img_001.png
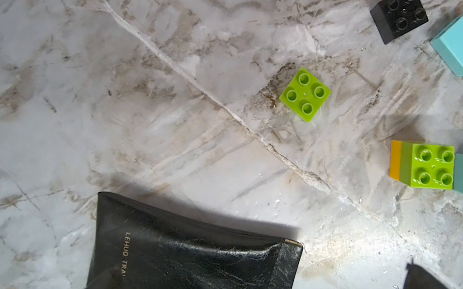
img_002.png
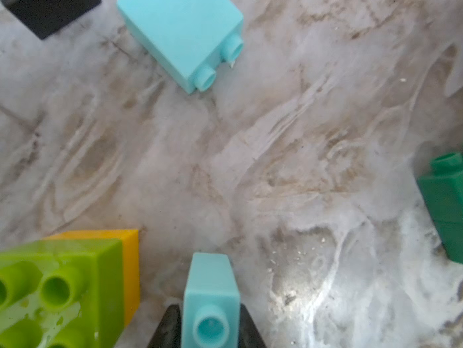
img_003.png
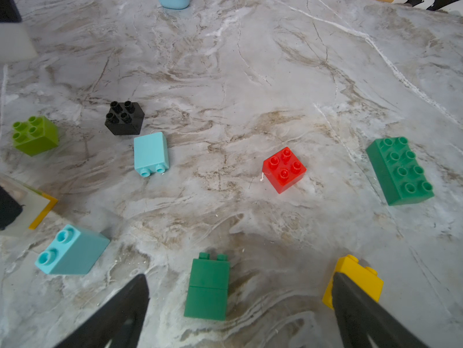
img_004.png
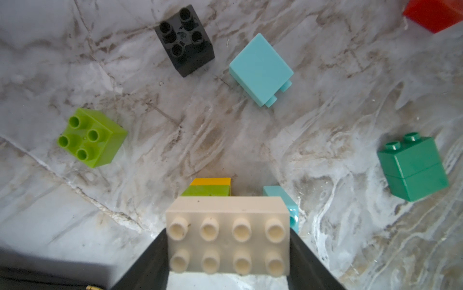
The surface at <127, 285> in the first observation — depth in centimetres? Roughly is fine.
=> 26cm
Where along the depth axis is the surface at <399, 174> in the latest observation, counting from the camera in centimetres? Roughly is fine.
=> 13cm
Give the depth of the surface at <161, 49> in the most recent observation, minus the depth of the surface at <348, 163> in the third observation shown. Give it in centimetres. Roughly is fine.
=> -8cm
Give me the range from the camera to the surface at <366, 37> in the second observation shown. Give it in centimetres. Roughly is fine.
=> 11cm
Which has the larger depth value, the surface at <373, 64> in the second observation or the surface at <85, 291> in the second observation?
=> The surface at <373, 64> in the second observation
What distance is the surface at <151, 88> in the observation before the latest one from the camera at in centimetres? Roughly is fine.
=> 28cm
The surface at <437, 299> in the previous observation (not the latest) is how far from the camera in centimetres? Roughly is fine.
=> 15cm
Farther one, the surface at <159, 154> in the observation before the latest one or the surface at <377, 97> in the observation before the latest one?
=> The surface at <377, 97> in the observation before the latest one
